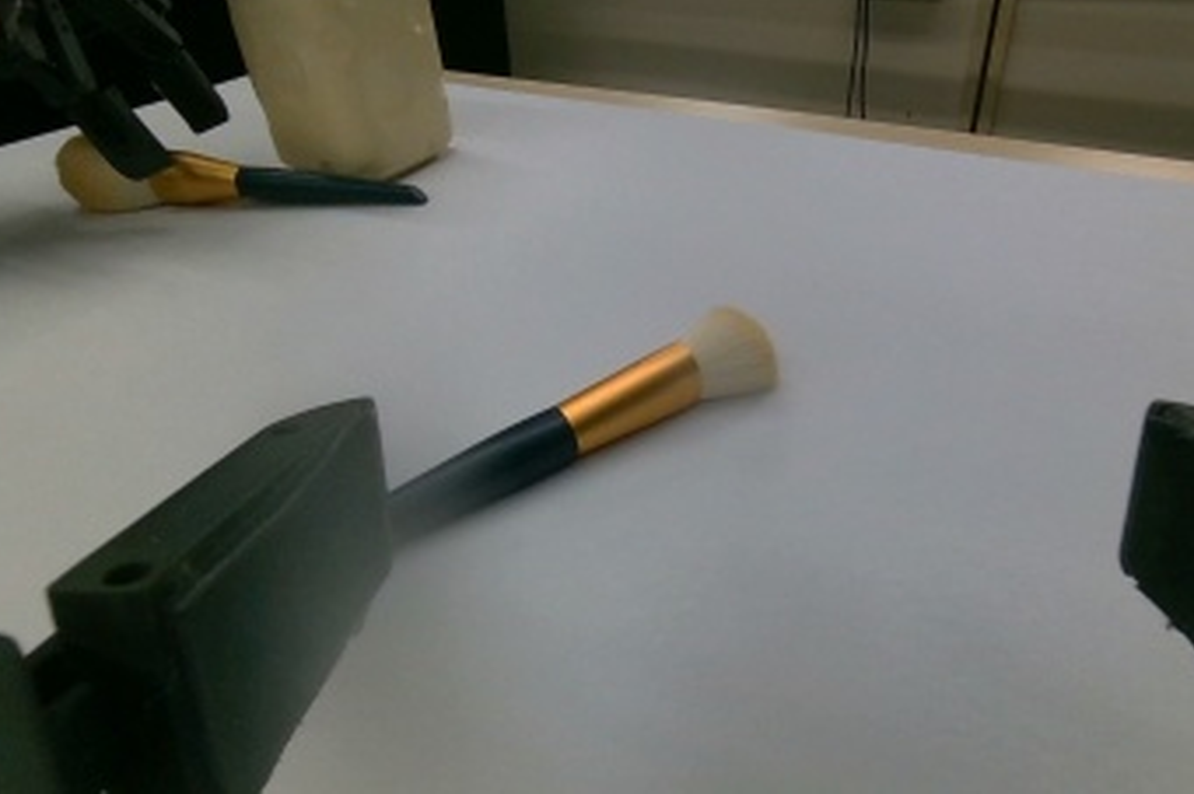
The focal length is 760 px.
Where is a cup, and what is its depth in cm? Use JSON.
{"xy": [334, 15], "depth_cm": 36.8}
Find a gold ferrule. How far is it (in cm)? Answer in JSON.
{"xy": [653, 390], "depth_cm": 23.7}
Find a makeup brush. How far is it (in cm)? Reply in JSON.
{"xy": [716, 365], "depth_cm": 24.6}
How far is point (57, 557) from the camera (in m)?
0.207
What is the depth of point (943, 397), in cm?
25.2
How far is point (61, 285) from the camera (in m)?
0.338
